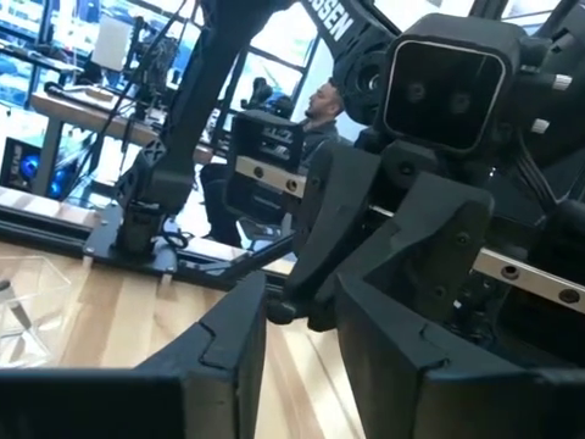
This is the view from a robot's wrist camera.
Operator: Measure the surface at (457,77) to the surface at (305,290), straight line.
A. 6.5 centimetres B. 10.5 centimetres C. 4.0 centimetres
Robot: B. 10.5 centimetres
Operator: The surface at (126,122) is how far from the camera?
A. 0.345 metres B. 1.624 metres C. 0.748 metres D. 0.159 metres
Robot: B. 1.624 metres
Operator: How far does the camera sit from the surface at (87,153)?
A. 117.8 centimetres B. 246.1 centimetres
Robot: B. 246.1 centimetres
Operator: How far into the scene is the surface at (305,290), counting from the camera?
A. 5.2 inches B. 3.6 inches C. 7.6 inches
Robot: A. 5.2 inches
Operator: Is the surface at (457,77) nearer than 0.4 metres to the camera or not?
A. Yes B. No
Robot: A. Yes
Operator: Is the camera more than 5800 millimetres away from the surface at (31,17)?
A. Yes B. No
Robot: B. No
